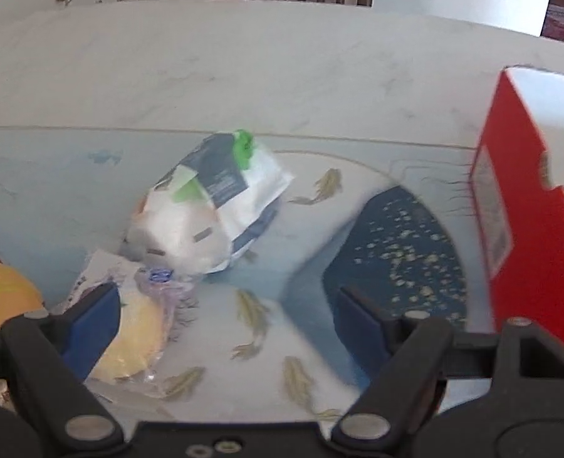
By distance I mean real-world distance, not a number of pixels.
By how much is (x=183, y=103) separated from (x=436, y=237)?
27.0 centimetres

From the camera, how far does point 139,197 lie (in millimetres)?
358

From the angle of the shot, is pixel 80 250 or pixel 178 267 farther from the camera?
pixel 80 250

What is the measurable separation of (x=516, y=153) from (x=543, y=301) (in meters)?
0.103

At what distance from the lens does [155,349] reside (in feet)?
0.825

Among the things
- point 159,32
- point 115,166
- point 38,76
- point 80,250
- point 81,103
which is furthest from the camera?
point 159,32

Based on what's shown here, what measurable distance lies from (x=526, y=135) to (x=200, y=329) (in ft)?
0.784

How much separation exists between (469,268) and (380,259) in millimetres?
67

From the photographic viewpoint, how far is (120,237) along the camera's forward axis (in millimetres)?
331

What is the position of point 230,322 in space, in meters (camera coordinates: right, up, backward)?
(-0.031, -0.060, -0.290)

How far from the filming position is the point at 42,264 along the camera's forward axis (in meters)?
0.312

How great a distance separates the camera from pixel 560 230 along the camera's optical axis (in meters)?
0.213

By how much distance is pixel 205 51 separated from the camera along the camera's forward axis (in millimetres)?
506

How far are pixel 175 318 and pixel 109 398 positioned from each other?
6.7 cm

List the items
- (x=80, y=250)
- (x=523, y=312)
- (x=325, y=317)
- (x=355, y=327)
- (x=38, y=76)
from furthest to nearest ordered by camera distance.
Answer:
(x=38, y=76) > (x=80, y=250) > (x=325, y=317) > (x=523, y=312) > (x=355, y=327)

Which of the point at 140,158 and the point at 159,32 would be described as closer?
the point at 140,158

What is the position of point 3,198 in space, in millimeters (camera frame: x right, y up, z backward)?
(-240, 23, -354)

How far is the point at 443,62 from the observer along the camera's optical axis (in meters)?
0.501

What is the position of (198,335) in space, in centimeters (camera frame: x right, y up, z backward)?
(-5.1, -6.7, -28.4)

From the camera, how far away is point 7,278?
9.92 inches

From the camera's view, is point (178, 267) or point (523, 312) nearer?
point (523, 312)

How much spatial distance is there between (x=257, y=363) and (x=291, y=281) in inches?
2.49

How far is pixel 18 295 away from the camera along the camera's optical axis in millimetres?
243
